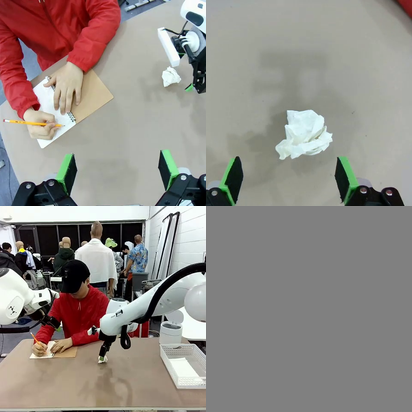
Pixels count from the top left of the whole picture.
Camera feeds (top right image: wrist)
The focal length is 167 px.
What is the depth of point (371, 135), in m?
0.203
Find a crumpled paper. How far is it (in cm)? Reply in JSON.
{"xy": [304, 135], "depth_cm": 16.3}
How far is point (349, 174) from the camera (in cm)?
10.4
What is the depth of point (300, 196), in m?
0.213
